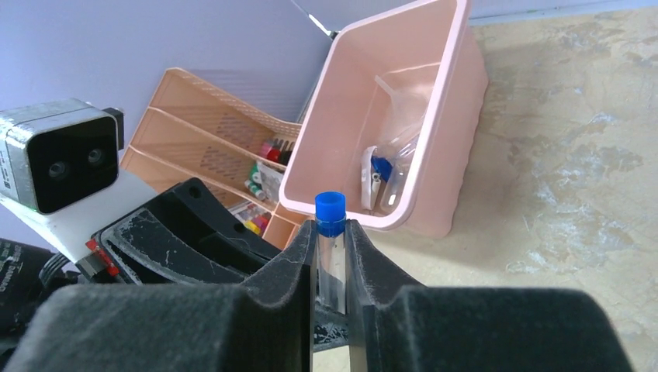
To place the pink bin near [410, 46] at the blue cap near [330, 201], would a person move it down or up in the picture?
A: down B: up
A
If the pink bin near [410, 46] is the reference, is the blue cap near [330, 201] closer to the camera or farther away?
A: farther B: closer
B
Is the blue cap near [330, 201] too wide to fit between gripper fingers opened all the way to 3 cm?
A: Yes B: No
B
